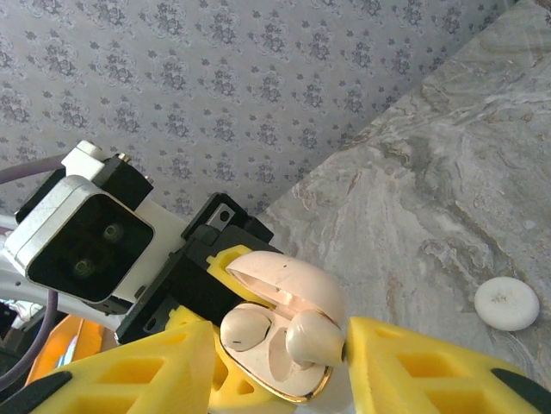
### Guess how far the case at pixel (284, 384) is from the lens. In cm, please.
Its depth is about 10.3 cm.

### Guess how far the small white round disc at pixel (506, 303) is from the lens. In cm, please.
Its depth is about 29.7 cm.

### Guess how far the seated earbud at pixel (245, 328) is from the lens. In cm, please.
Its depth is about 11.3 cm.

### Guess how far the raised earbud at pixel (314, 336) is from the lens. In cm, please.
Its depth is about 9.5 cm.

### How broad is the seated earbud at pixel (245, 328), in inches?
0.6 in

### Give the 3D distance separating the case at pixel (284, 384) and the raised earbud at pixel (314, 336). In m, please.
Approximately 0.021 m.

